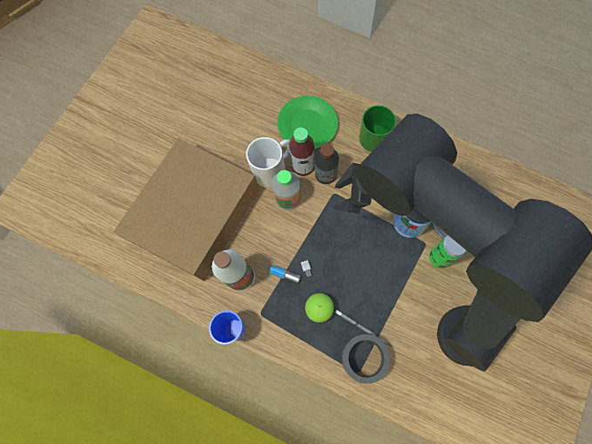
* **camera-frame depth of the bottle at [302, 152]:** 95.7 cm.
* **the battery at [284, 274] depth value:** 98.5 cm.
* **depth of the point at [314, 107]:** 112.0 cm.
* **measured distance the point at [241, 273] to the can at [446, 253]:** 42.2 cm.
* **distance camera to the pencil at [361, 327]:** 95.5 cm.
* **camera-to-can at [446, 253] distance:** 87.5 cm.
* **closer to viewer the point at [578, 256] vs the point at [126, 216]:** The point at [578, 256].
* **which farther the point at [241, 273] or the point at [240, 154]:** The point at [240, 154].
